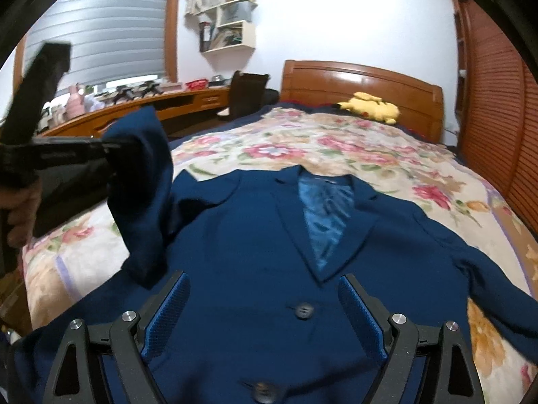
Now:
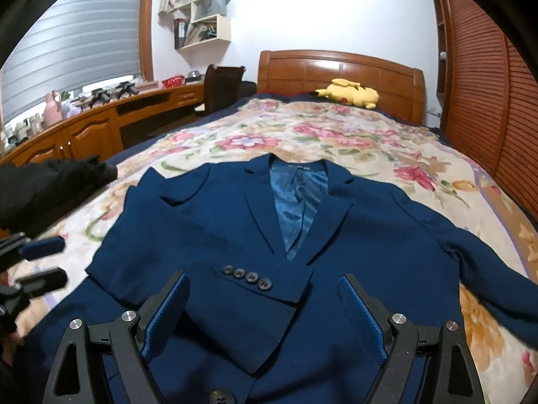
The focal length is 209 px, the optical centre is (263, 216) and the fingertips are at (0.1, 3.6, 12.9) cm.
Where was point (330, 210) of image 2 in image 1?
[357, 224]
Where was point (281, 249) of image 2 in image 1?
[311, 257]
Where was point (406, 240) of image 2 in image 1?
[423, 255]
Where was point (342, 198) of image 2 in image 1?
[367, 213]
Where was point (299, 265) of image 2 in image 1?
[328, 273]
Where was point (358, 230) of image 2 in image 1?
[382, 243]
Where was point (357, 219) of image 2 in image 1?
[381, 234]
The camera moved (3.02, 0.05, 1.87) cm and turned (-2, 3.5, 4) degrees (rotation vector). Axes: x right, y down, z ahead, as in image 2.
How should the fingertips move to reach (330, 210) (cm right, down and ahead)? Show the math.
Same point in image 1: (357, 224)
Lens distortion: too large to triangulate
Depth by eye: about 27.9 cm
Right of the camera: about 9.3 cm
Down from the camera: about -0.8 cm
From the fingertips = (right, down, depth) - fingertips = (9.3, -0.8, 27.9) - (0.1, 3.6, 12.9) = (9.2, -4.4, 15.0) cm
Between the fingers? no
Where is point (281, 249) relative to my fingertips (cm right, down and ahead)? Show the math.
Same point in image 1: (311, 257)
Lens distortion: too large to triangulate
Depth by eye: about 25.5 cm
Right of the camera = (x - centre x) * depth / focal length = (281 - 263) * 25.5 / 209 = 2.2 cm
Down from the camera = (y - centre y) * depth / focal length = (249 - 216) * 25.5 / 209 = 4.0 cm
From the fingertips = (right, down, depth) - fingertips = (2.2, 4.0, 25.5) - (0.1, 3.6, 12.9) = (2.1, 0.4, 12.6) cm
Between the fingers? no
